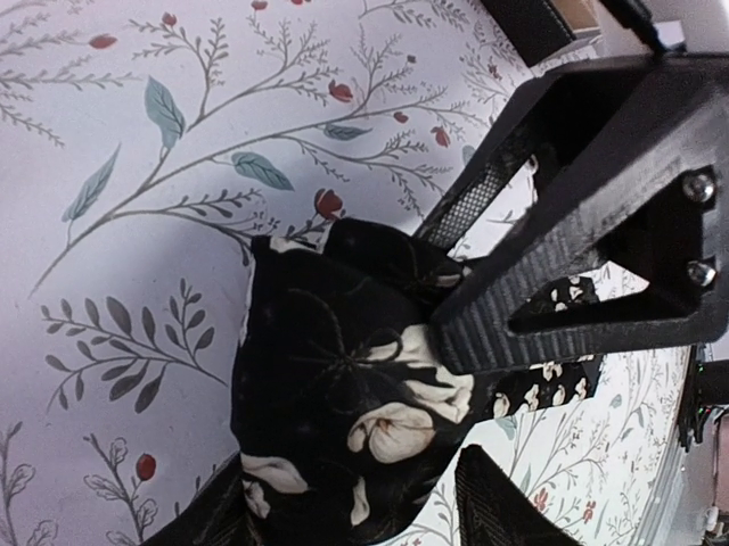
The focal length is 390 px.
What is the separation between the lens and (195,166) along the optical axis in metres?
0.113

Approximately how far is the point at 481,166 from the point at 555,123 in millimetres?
29

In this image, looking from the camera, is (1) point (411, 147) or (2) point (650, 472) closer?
(1) point (411, 147)

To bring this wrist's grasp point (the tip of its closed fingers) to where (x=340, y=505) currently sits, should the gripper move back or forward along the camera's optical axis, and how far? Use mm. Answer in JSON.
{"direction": "back", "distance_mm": 22}

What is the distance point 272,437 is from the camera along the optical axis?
0.074 metres

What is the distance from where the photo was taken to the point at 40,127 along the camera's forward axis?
0.086m

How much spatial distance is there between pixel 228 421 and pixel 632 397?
1.013ft

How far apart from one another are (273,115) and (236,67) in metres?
0.025

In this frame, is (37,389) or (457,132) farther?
(457,132)

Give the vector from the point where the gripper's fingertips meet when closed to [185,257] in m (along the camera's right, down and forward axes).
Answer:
(-0.052, -0.055, 0.013)

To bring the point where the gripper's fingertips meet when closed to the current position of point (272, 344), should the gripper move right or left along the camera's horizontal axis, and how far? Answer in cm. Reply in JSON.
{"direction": "left", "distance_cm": 1.8}

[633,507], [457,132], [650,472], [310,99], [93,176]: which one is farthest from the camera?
[650,472]

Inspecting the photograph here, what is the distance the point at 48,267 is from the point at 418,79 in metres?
0.179

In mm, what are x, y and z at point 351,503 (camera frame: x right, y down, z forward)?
(-2, 50, 72)

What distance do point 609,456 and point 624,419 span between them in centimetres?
3.8

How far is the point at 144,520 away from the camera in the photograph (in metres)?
0.082

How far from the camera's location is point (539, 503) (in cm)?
16.8

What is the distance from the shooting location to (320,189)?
0.447ft

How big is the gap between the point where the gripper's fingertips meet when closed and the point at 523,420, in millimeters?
113

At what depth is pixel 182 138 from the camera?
11.2 centimetres

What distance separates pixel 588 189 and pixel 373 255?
4.9cm

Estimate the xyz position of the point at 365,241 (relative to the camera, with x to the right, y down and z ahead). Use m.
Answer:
(0.001, -0.006, 0.090)

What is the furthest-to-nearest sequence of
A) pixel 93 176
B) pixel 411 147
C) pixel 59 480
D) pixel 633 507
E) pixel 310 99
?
1. pixel 633 507
2. pixel 411 147
3. pixel 310 99
4. pixel 93 176
5. pixel 59 480

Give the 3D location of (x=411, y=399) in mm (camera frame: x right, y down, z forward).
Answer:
(10, 27, 76)

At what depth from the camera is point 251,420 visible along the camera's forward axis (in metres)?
0.075

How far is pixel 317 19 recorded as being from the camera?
154mm

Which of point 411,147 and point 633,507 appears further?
point 633,507
